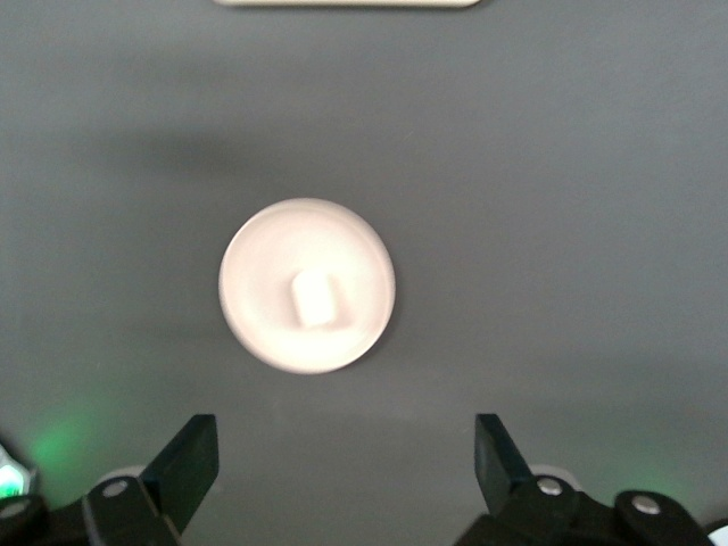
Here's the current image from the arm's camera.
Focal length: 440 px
Please tell me the depth of the plate located at (262, 306) as seen from the camera. I need it in mm. Leave out the unit.
519
I want to know how far the surface at (547, 106) is from the camera. I need it in mm. Leave out the unit.
456
I need to know if the bun located at (311, 297) is closer than 200 mm to the camera. Reply YES or NO.
NO
Can you tell how far the surface at (41, 89) is from the camera in mm? Leave out the unit.
501
More than 400 mm between the camera and the surface at (532, 455)? Reply YES or NO.
YES
How far off is the surface at (631, 101) from whoever took this picture in mm? Leave out the unit.
447
Is the surface at (258, 241) in excess of 900 mm from the lens? Reply YES or NO.
NO
